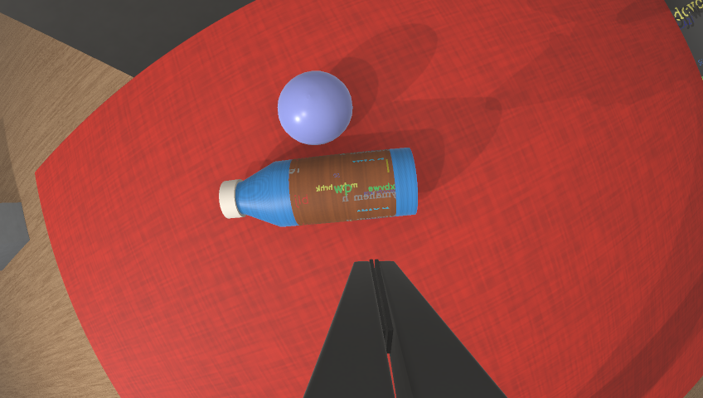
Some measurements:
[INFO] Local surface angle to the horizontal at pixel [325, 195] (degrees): 11
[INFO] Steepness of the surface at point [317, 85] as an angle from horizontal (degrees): 22
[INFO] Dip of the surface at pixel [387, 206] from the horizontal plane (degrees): 40
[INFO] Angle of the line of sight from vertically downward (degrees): 3
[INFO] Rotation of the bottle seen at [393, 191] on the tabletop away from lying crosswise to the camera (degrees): 6
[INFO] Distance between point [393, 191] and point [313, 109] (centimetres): 7.6
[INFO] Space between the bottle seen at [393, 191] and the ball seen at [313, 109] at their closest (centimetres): 0.9
